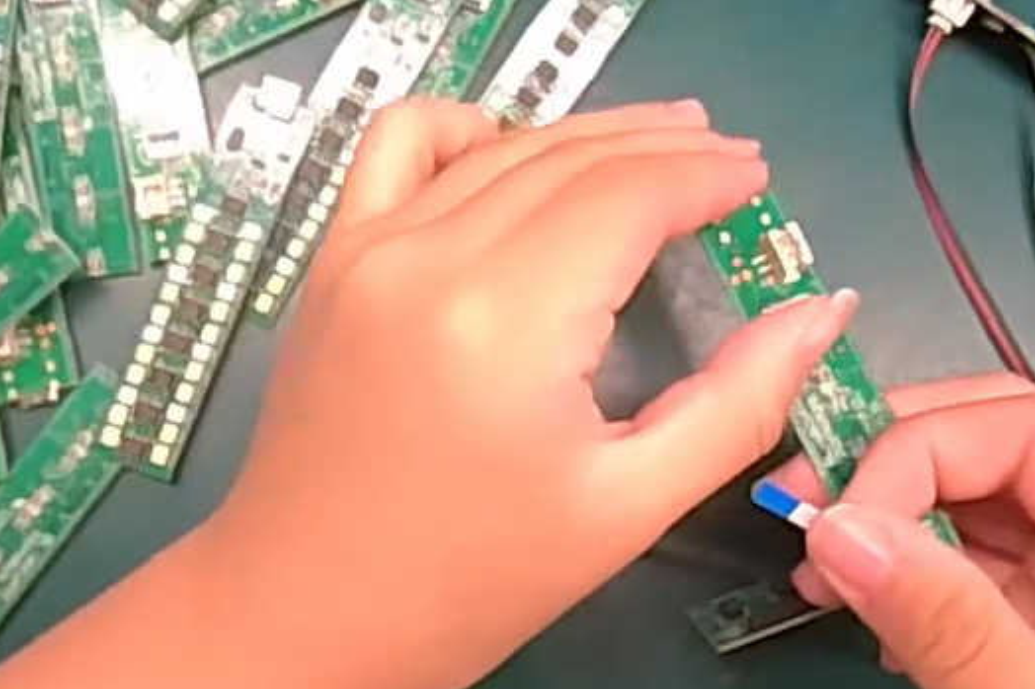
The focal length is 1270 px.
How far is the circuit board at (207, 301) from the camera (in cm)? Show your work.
Endpoints: (287, 80), (132, 467)
Real size ~ 8.7 cm
Apparent size = sqrt((287 - 132)**2 + (467 - 80)**2) = 417 px
Depth = focal length * real size / apparent size = 1270 * 8.7 / 417 = 26.5 cm
